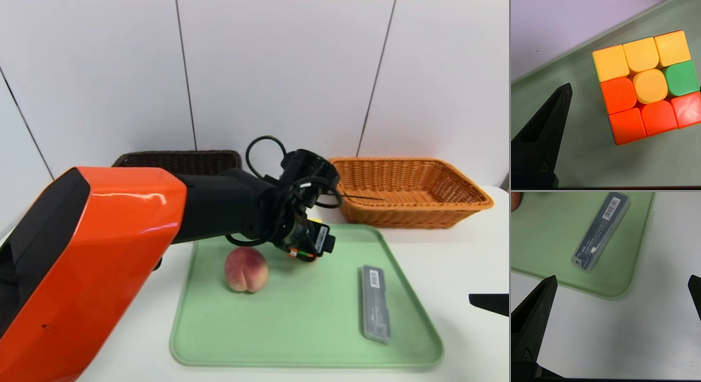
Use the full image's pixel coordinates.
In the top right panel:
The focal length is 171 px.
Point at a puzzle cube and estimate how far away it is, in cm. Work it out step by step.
Pixel: (657, 116)
Endpoints: (604, 99), (696, 74)
Span in the image = sqrt((696 - 604)**2 + (99 - 74)**2) = 95 px
Real span ~ 5.5 cm
Distance = focal length * real span / span in the image = 171 * 5.5 / 95 = 9.9 cm
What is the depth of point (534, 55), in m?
0.154
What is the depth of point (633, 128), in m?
0.097
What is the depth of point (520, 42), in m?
0.155
